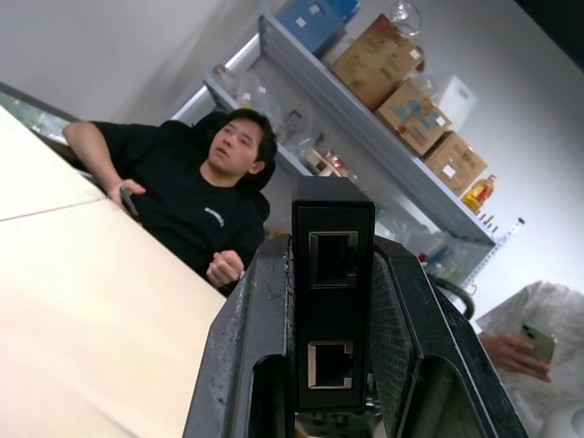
The camera sees the box at (332, 301) at a depth of 8.7 centimeters.
The camera sees the seated person at (204, 195) at a depth of 105.1 centimeters.
The camera sees pixel (407, 127) at a depth of 149.6 centimeters.
